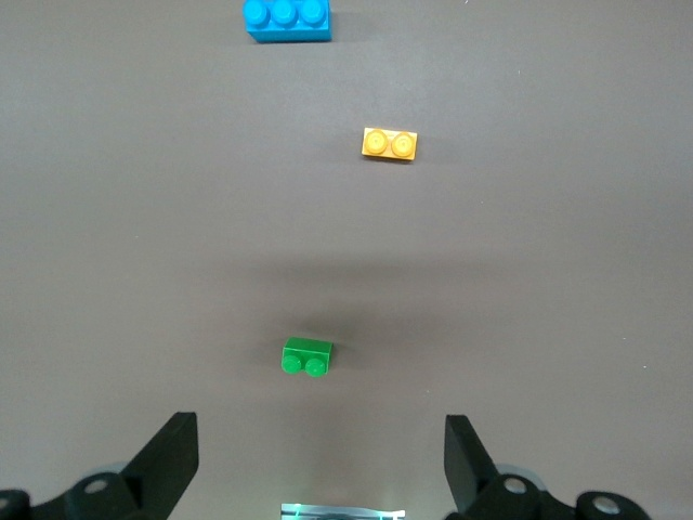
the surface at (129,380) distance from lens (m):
0.631
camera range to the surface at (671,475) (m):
0.619
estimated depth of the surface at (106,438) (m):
0.658
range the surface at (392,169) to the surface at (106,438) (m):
0.604
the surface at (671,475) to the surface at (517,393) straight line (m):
0.268
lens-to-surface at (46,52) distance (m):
0.525
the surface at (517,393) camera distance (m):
0.602
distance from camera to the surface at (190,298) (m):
0.594
